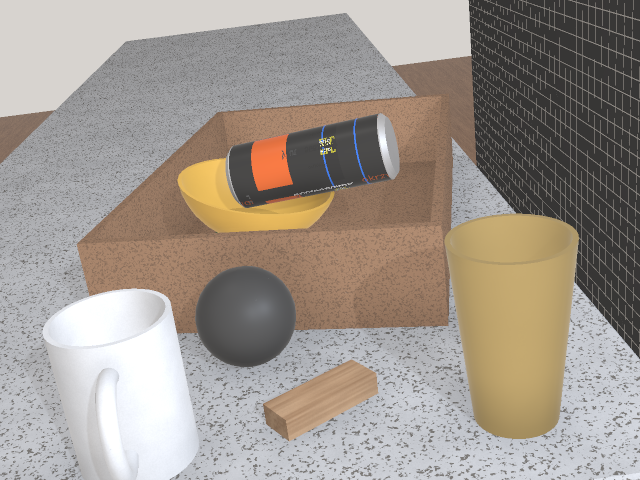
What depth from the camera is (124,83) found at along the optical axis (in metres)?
1.612

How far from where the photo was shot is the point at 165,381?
0.436 m

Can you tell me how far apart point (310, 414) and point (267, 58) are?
1.305m

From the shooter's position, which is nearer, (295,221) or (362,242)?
(362,242)

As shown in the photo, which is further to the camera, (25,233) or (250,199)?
(25,233)

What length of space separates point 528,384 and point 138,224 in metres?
0.373

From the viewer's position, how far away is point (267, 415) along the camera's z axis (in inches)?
18.96

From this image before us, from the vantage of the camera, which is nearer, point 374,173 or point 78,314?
point 78,314

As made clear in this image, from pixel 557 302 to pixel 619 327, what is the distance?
1.125 metres

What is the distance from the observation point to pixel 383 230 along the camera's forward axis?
55.1 centimetres

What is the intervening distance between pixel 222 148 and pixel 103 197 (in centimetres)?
14.9

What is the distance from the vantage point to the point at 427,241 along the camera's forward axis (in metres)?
0.549

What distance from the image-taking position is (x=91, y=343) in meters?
0.474

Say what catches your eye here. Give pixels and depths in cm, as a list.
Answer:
- cup (514, 317): 41.1 cm
- can (313, 161): 64.1 cm

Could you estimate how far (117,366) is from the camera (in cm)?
41.6

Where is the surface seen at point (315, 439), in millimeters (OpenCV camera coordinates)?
(-3, 113, 468)

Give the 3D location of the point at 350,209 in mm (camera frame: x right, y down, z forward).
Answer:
(30, -30, 799)

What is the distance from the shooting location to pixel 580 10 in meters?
1.435
